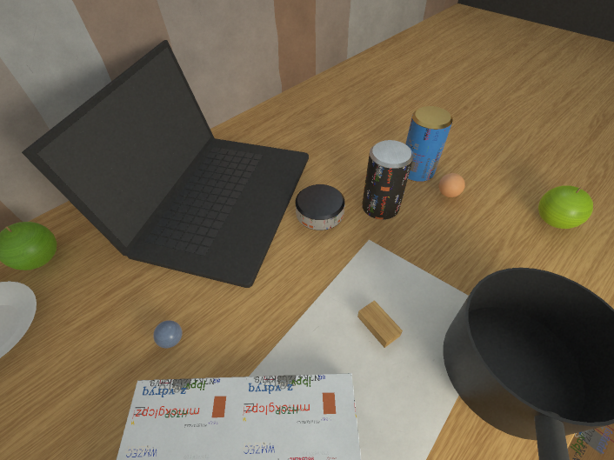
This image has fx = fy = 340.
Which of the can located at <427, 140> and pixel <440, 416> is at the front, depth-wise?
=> pixel <440, 416>
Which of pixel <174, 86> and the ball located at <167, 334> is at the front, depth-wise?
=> the ball located at <167, 334>
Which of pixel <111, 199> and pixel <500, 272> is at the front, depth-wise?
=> pixel <500, 272>
